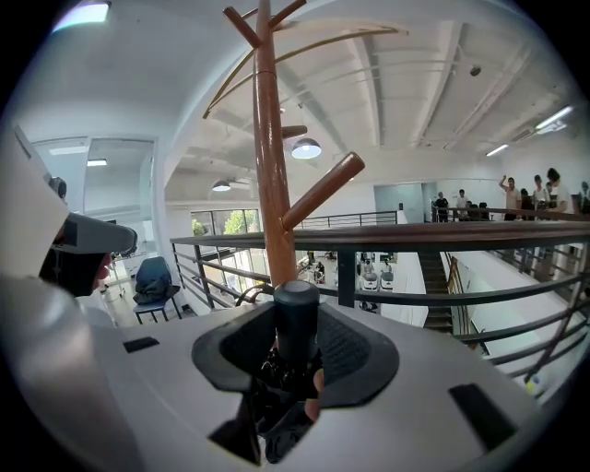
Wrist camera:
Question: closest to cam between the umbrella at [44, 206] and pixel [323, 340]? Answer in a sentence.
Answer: I don't see the umbrella anywhere in the frame.

